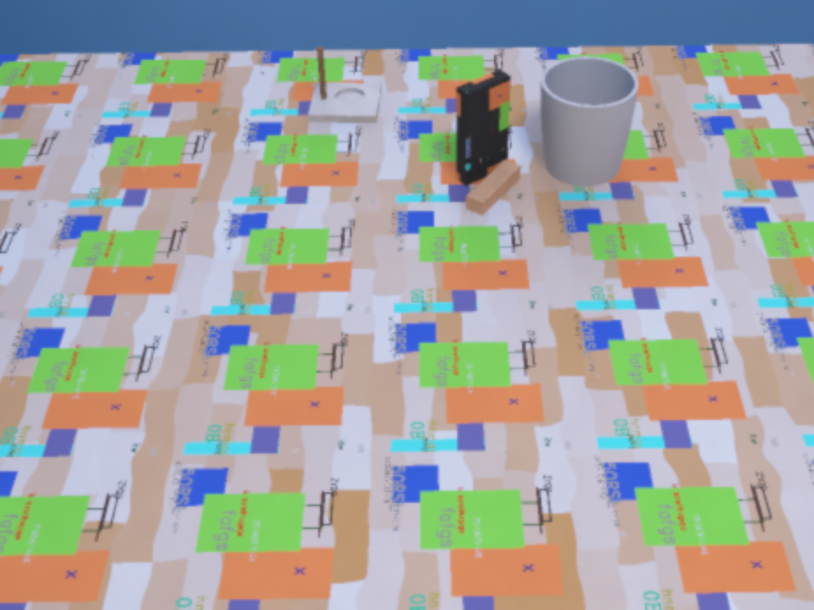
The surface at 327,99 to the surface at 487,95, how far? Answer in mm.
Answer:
220 mm
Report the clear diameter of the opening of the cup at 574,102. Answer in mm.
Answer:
82 mm
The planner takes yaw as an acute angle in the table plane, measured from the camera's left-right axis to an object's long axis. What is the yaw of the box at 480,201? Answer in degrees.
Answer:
56°
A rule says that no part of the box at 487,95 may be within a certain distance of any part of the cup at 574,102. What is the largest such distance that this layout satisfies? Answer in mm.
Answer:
28 mm
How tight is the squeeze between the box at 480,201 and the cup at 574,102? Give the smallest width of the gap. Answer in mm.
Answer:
27 mm
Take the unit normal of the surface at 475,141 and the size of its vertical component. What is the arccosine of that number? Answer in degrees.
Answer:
90°
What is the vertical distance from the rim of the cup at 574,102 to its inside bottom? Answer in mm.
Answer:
91 mm
